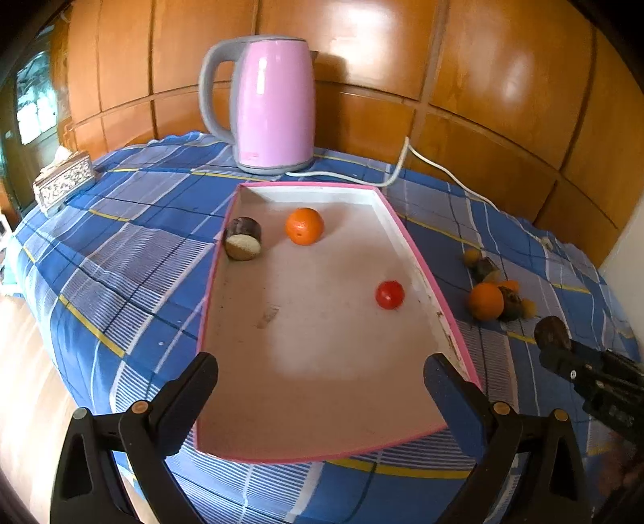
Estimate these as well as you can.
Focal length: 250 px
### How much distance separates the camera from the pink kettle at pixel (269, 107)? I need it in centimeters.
29.4 cm.

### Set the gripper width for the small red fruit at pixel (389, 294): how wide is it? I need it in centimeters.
2.6 cm.

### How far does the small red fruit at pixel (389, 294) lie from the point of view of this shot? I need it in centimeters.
19.8 cm.

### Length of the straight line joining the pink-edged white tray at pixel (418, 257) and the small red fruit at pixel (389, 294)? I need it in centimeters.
5.7 cm.

